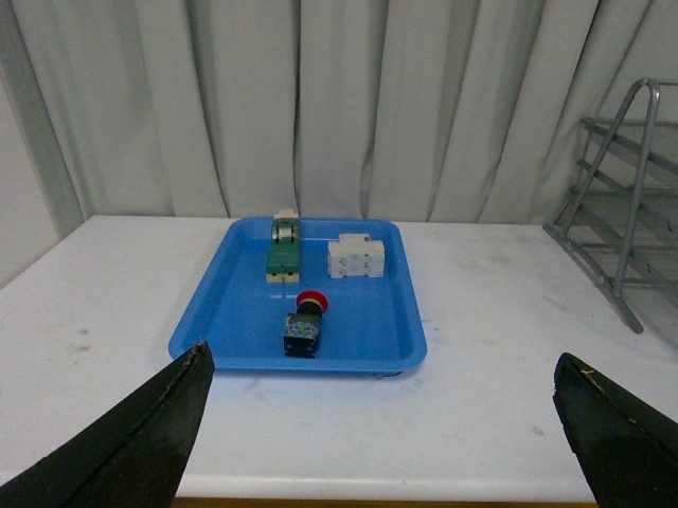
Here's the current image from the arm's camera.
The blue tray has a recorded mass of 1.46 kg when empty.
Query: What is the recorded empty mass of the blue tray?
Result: The recorded empty mass of the blue tray is 1.46 kg.
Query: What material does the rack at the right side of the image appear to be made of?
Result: Metal
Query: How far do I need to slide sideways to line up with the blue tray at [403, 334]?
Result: 6.5 cm right.
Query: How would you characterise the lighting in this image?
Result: Bright and fairly even
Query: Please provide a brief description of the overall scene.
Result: A blue tray rests on a white tabletop and holds three items: a green and cream component, a white blocky component, and a black component with a round red top. Pale grey curtains hang behind the table, and a grey rack stands at the right. Two dark gripper fingers extend into view from the lower corners.
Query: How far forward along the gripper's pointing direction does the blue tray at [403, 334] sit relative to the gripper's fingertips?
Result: About 29.7 cm, forward only.
